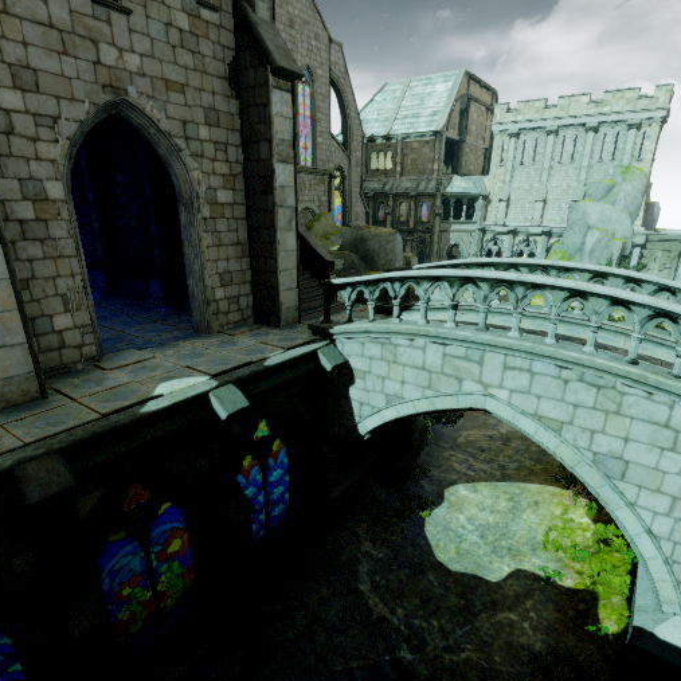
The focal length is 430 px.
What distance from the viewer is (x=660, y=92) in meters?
35.3

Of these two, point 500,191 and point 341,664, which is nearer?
point 341,664

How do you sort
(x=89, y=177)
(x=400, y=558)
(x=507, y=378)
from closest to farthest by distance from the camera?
1. (x=507, y=378)
2. (x=400, y=558)
3. (x=89, y=177)

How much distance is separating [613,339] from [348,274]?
10221 millimetres

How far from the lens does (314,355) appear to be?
34.4 feet

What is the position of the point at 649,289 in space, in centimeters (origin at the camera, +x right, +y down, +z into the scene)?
(694, -112, 966)

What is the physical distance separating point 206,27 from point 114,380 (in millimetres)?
7890

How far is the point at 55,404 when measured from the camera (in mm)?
7200

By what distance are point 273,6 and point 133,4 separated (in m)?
3.66

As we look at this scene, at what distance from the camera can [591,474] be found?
804 centimetres

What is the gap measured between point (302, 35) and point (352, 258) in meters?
24.4

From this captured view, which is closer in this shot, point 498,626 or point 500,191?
point 498,626

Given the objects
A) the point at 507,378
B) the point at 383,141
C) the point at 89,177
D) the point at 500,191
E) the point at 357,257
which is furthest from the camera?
the point at 383,141

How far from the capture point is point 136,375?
8518 mm

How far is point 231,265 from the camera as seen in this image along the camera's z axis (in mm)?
11587

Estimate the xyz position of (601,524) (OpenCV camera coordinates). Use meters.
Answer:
(7.47, 5.28, 11.78)

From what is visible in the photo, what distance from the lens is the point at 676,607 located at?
25.0 feet

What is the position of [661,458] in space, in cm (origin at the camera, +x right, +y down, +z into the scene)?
(565, 209, 732)

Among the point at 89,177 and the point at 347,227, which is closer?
the point at 89,177

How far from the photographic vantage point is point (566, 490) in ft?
45.2

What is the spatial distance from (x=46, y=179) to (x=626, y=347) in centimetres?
1193

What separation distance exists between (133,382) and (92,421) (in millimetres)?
1520

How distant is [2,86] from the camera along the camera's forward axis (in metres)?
7.31
